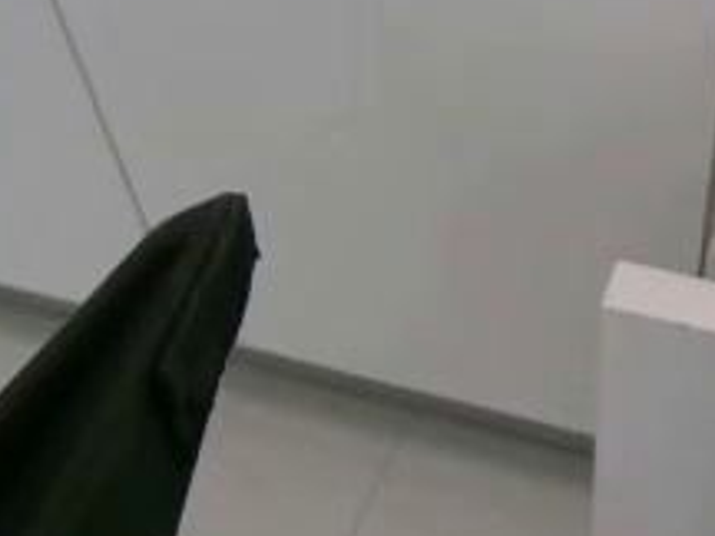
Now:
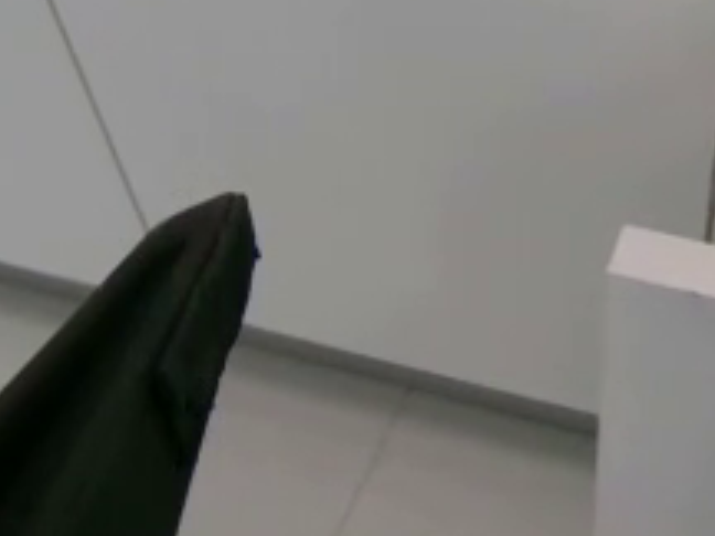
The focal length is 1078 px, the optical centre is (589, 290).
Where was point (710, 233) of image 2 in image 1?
[702, 263]
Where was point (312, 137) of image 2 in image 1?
[318, 167]
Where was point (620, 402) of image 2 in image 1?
[615, 424]
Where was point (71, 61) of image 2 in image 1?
[84, 93]
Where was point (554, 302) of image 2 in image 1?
[553, 327]
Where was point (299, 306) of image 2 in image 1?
[300, 328]
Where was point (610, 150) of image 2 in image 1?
[607, 181]
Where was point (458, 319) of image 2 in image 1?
[459, 343]
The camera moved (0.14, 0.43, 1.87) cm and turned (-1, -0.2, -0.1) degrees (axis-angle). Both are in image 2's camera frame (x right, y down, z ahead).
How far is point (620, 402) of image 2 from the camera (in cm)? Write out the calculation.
Match in image 1: (615, 424)
Lens distortion: small
With the camera's turn undone = (615, 424) rotated by (1, 0.2, 0.1) degrees = (618, 405)
Shift in y = 405 - 402 = 3 px, too small to triangulate
Depth: about 31.3 cm
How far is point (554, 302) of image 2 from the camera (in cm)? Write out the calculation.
Match in image 1: (553, 327)
Lens distortion: small
With the camera's turn undone = (553, 327) rotated by (1, 0.2, 0.1) degrees = (557, 308)
Shift in y = 308 - 302 = 6 px, too small to triangulate
Depth: about 64.8 cm
